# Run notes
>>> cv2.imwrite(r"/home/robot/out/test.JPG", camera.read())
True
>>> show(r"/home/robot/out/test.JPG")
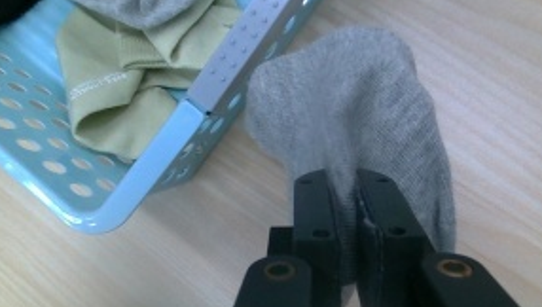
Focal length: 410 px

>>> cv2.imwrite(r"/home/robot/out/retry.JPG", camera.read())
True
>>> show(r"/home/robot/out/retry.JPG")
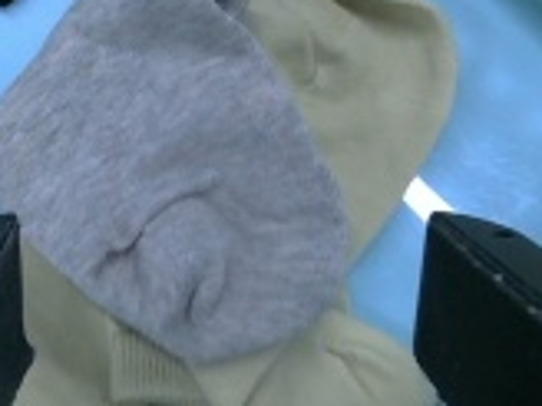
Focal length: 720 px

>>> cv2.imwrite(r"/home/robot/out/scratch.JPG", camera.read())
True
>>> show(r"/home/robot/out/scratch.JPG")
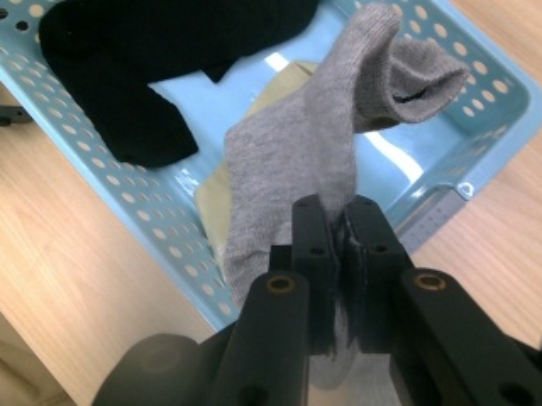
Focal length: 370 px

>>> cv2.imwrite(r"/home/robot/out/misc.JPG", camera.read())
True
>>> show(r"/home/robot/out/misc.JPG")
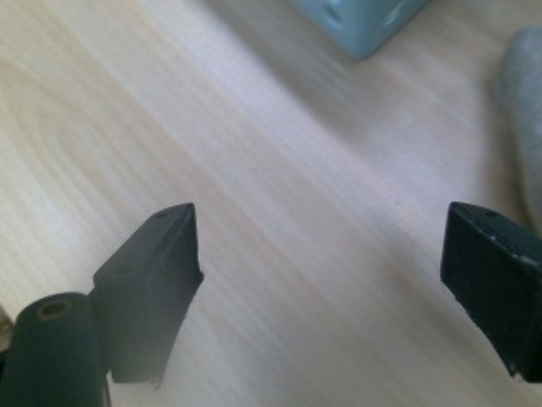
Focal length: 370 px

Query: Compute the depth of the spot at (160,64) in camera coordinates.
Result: Roughly 7 inches
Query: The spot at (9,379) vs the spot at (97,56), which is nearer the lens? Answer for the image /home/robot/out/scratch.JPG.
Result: The spot at (97,56)
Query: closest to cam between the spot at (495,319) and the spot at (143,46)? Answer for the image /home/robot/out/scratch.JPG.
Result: The spot at (495,319)
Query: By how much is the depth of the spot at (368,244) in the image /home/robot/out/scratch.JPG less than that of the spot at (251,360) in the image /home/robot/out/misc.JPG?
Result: 3 inches
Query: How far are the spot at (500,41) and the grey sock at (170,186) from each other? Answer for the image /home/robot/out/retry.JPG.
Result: Roughly 4 inches
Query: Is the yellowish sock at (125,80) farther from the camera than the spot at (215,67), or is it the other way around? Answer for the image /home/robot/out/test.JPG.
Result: The yellowish sock at (125,80)
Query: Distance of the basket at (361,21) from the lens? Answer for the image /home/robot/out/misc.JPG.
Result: Roughly 5 inches
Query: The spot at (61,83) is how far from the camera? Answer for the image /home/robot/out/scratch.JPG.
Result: Roughly 11 inches
